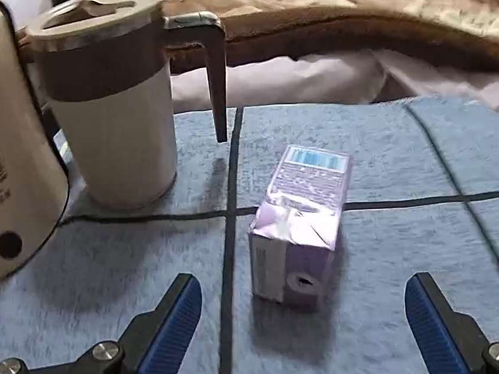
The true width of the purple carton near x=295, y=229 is 36 millimeters.
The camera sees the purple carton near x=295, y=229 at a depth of 151 millimeters.
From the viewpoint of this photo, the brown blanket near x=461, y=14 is 907 millimeters away.
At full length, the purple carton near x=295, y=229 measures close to 81 millimeters.
